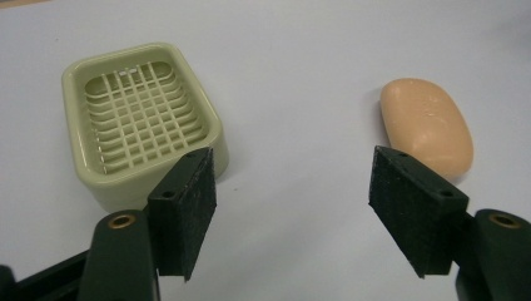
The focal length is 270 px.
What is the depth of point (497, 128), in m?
0.217
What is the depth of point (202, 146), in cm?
15.7
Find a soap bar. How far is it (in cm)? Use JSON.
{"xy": [428, 133], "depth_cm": 17.9}
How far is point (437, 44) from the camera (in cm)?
29.1
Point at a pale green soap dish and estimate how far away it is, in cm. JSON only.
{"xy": [143, 118], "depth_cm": 18.5}
